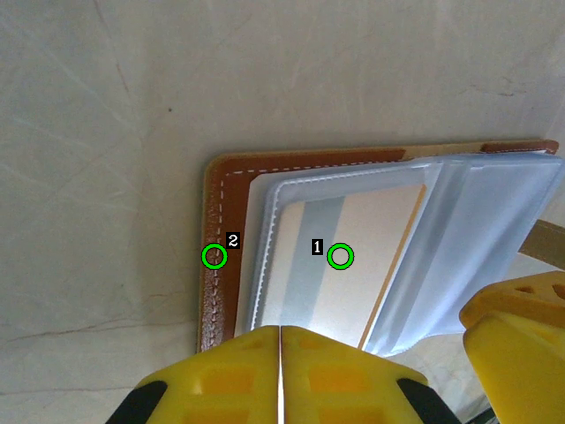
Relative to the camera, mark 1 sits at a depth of 10.1 cm.
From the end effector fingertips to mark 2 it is 3.1 cm.
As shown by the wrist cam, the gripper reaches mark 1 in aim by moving up.
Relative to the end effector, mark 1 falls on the right.
